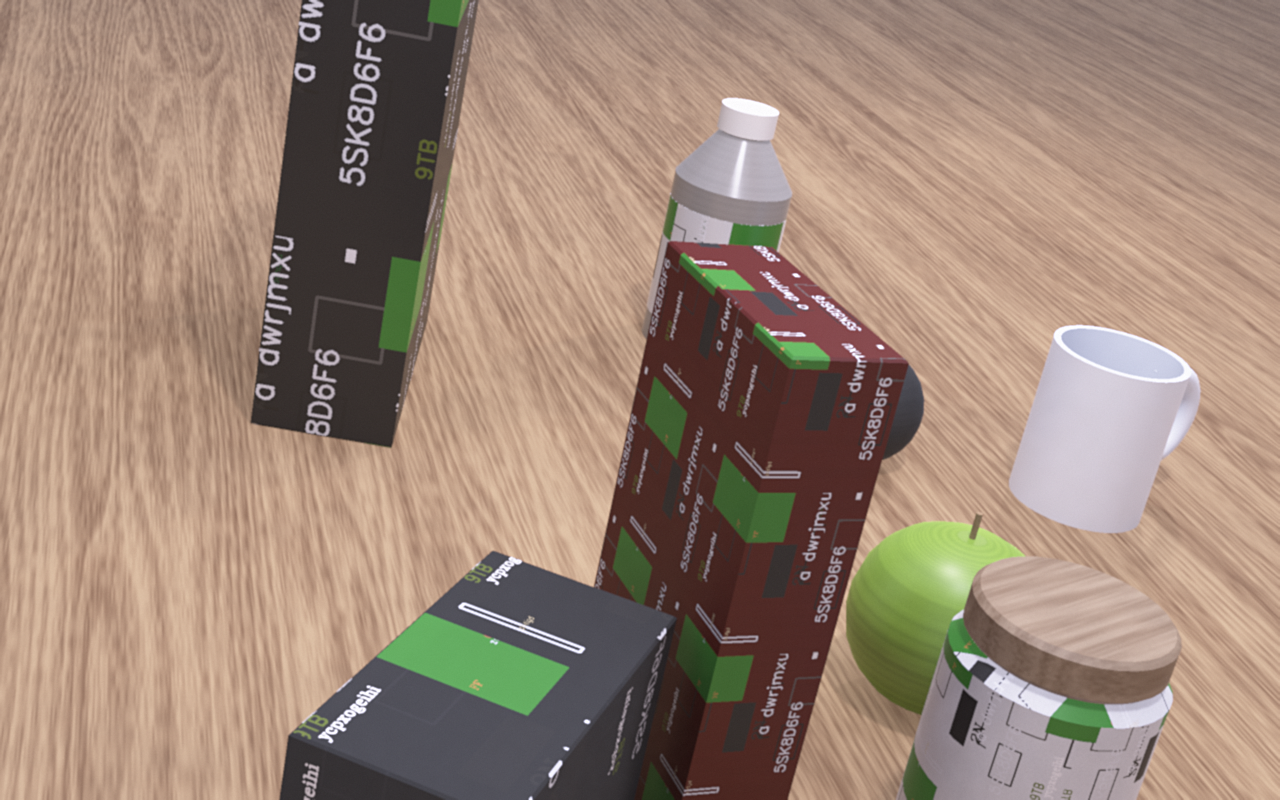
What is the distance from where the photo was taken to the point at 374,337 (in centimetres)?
74.8

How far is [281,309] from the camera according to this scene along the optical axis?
742mm

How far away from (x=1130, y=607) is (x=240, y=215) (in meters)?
0.617

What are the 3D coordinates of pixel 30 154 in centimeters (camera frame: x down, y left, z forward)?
(-14.3, 35.5, 102.8)

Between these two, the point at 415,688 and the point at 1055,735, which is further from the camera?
the point at 1055,735

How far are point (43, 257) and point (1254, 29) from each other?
85.00 inches

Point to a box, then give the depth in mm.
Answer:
[744,508], 502 mm

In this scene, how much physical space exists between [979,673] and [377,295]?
1.064 feet

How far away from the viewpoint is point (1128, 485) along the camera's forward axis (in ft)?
2.716

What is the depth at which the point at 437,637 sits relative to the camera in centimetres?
49.3

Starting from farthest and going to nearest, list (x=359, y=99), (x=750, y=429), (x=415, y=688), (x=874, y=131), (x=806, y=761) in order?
(x=874, y=131), (x=359, y=99), (x=806, y=761), (x=750, y=429), (x=415, y=688)

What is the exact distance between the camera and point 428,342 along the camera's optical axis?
887 mm

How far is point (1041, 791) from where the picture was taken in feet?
1.725

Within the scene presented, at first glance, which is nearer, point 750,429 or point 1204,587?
point 750,429

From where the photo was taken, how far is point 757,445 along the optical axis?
49.6 centimetres

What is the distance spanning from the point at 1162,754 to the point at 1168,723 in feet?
0.082

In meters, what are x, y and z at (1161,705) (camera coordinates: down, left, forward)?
(0.092, -0.157, 0.532)

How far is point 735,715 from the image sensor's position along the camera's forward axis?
52.8 cm
